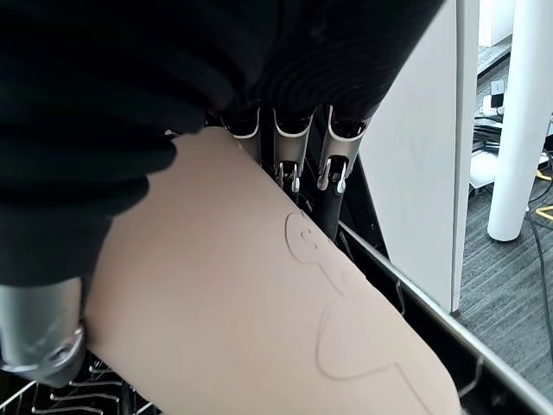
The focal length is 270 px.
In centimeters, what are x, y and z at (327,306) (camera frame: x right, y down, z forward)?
(2.1, 2.8, 9.1)

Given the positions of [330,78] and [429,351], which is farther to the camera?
[429,351]

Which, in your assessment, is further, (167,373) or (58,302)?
(167,373)

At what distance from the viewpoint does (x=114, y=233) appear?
0.246 ft

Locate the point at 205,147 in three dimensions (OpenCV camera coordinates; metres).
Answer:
(-0.018, -0.023, 0.085)

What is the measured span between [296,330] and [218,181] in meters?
0.053

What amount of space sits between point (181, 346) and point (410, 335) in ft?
0.261

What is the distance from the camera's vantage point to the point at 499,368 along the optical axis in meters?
0.069

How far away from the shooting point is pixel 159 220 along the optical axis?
7.7 centimetres

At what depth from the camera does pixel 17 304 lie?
0.058 m

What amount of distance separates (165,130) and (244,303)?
53mm

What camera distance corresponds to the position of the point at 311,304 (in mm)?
89

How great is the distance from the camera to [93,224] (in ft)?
0.181

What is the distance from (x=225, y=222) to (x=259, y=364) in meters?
0.044

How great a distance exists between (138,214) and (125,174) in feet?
0.085

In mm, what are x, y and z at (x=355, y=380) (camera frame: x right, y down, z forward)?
(29, 51, 88)

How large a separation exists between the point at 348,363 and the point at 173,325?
56 mm

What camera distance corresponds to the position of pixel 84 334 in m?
0.078

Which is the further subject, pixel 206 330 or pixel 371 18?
pixel 206 330

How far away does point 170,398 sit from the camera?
8.6 centimetres

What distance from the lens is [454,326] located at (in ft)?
0.342
